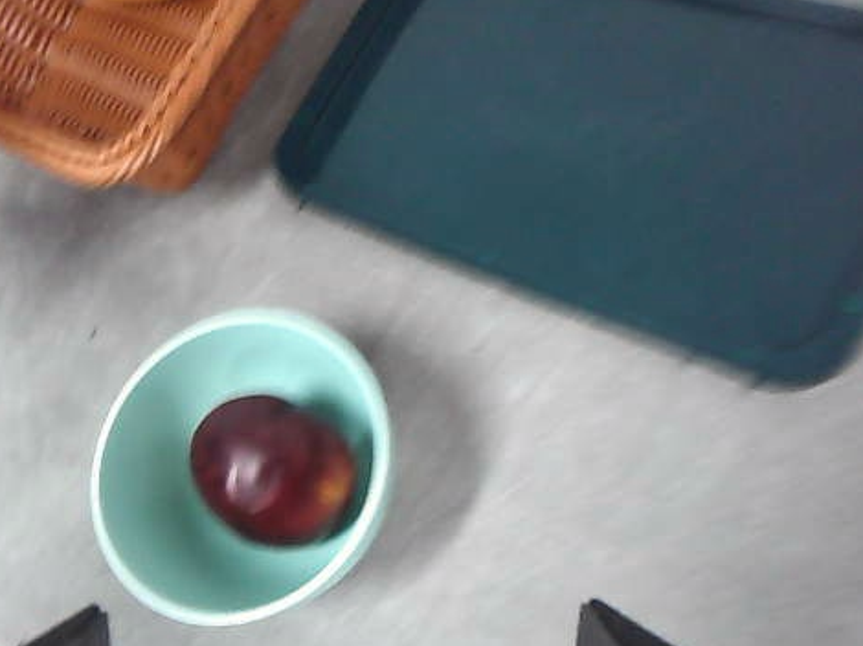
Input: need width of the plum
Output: 2.5 in
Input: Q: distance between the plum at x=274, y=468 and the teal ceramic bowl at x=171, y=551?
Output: 2.8 in
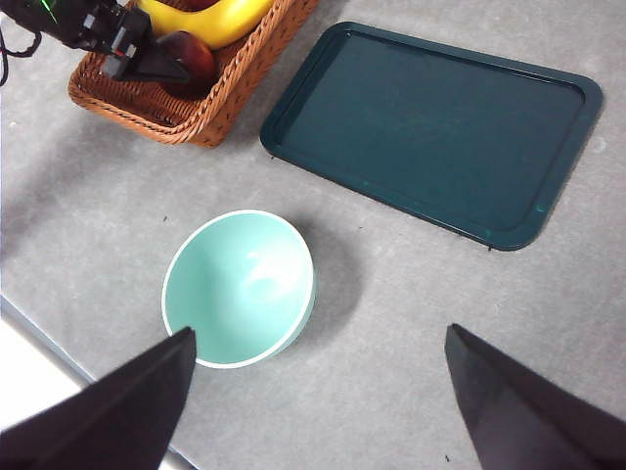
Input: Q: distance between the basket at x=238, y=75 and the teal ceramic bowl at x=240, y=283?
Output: 7.3 in
